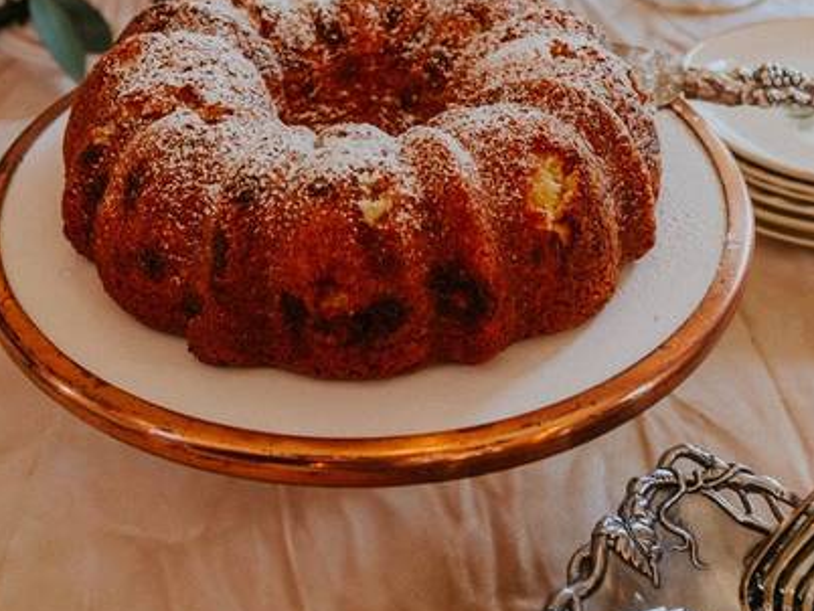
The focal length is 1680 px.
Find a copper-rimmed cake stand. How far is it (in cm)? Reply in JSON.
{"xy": [387, 409], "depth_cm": 64.3}
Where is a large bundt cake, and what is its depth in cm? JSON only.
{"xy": [361, 166], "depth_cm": 66.4}
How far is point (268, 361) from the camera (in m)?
0.66
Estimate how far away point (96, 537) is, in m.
0.70
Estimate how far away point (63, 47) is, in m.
0.99
